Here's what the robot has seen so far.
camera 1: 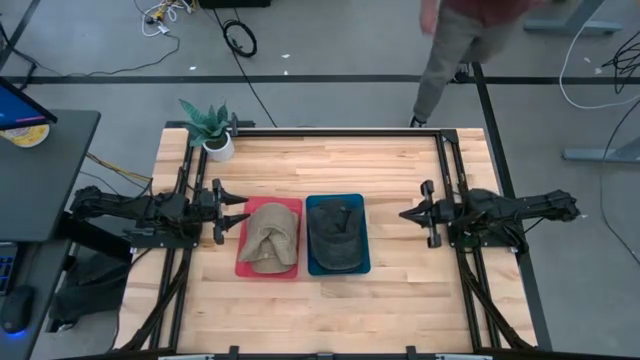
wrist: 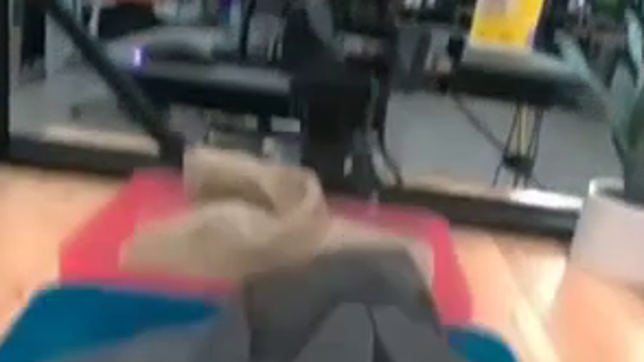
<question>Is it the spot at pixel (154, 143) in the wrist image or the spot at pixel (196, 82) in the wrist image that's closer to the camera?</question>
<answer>the spot at pixel (154, 143) in the wrist image</answer>
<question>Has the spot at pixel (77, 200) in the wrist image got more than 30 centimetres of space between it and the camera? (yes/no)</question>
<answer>yes</answer>
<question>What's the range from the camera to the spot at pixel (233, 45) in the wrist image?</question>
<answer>approximately 125.3 centimetres</answer>
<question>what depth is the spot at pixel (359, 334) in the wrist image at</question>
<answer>approximately 9.1 centimetres</answer>
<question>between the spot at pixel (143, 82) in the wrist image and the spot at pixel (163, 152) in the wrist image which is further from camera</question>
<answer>the spot at pixel (143, 82) in the wrist image</answer>
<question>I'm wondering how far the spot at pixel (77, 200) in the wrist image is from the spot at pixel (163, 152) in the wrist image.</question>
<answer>approximately 10.9 centimetres</answer>
